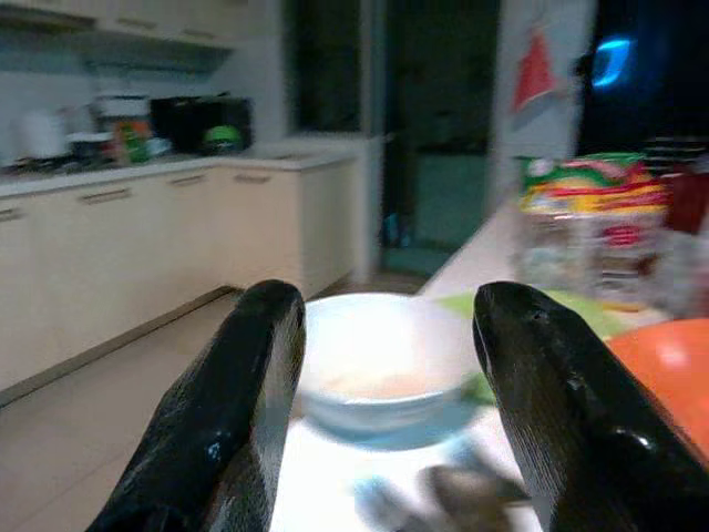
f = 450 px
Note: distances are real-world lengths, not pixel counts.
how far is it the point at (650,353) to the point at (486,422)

About 13.7 cm.

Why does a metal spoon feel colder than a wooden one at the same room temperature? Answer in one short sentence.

Metal conducts heat away from your hand faster than wood does.

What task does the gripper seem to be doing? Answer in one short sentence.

It seems to be picking up or setting down a white bowl on a table.

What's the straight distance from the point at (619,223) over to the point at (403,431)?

About 34.7 cm.

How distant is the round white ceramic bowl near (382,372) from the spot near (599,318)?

About 25.2 cm.

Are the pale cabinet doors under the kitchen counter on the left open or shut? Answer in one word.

Shut

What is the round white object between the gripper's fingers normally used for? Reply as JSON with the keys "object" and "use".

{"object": "bowl", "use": "holding food"}

